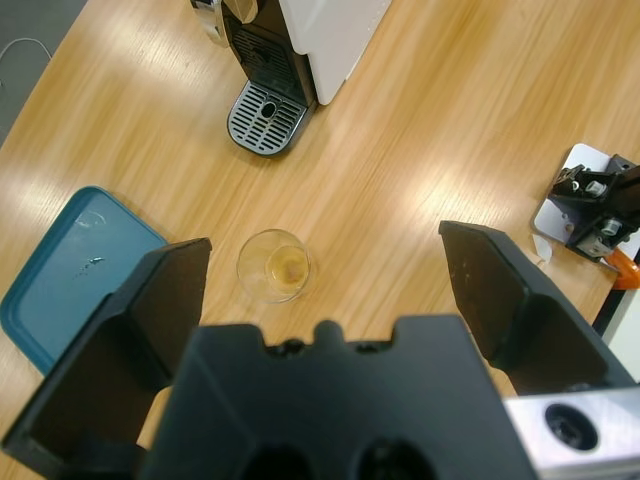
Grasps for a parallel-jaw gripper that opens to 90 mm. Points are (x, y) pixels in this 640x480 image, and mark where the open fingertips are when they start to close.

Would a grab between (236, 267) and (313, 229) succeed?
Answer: Yes

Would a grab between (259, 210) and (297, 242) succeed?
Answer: No

